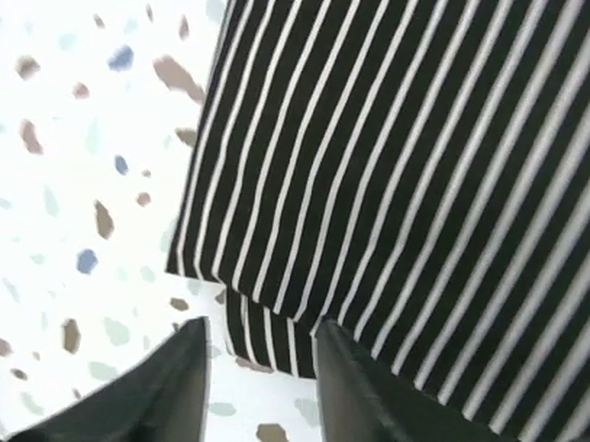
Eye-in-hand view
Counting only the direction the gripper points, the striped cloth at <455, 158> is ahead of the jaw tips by 2.8in.
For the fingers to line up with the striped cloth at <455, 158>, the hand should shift 2.6in right.
